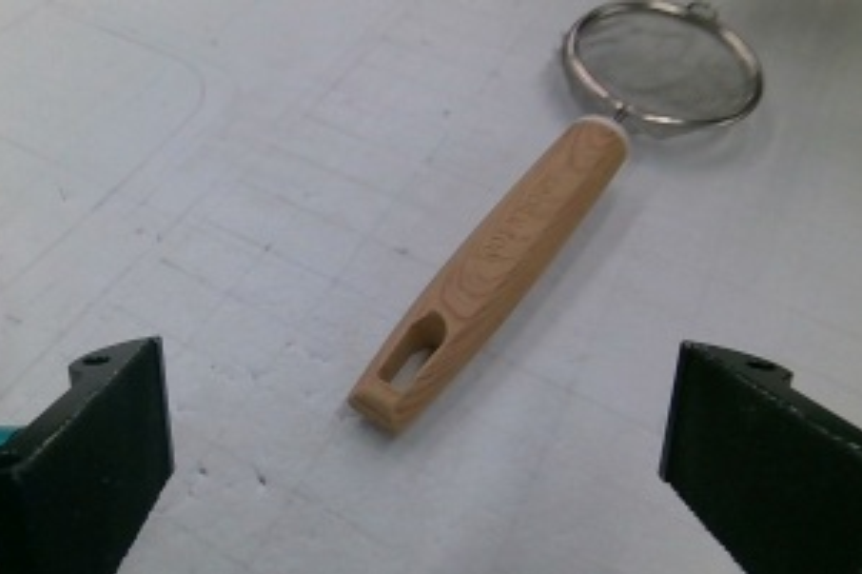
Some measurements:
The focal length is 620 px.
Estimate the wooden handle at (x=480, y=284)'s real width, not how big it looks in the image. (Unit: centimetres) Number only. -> 2.1
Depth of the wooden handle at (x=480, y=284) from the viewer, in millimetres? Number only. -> 160
